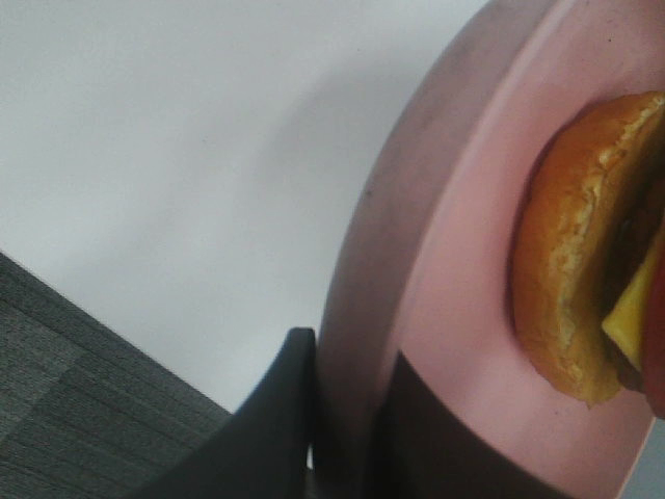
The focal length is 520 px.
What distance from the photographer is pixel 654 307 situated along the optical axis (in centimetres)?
12.5

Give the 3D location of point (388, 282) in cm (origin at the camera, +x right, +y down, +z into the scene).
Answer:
(0.8, 0.8, 7.9)

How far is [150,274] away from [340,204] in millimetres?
109

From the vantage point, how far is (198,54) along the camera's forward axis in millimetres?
227

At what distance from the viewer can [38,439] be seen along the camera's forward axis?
1.000 meters

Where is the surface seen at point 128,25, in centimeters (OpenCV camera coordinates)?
(-8.1, -8.2, 20.8)

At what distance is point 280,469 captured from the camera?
0.065 meters

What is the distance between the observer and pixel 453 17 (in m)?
0.304

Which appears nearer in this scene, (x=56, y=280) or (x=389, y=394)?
(x=389, y=394)

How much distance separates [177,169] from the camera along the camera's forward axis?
23.5 centimetres

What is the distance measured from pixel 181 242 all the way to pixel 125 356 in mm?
903

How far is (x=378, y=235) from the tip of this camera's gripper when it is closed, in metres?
0.049

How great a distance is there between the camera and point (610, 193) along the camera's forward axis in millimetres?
135

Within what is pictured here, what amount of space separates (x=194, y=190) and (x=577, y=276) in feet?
0.556

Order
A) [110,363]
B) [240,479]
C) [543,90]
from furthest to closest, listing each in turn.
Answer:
1. [110,363]
2. [543,90]
3. [240,479]

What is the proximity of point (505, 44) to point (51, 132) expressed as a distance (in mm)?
183

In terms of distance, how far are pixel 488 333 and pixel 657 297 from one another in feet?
0.144

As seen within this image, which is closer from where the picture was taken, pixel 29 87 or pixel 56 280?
pixel 29 87

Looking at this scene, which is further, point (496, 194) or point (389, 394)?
point (496, 194)

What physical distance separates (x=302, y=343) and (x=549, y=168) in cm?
8.5

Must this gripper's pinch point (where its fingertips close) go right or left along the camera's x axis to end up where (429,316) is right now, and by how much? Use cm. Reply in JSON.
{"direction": "right", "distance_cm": 2.4}

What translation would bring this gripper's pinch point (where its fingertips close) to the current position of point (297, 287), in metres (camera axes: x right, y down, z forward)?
(-0.020, 0.001, 0.174)

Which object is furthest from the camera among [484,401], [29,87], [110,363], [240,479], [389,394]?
[110,363]

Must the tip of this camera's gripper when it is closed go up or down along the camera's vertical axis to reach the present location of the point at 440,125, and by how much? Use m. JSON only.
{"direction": "up", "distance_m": 0.048}

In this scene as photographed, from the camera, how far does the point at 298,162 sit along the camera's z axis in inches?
10.62

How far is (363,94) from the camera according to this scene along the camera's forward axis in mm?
281

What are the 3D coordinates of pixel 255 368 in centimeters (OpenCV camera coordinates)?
(-4.4, 7.8, 29.5)
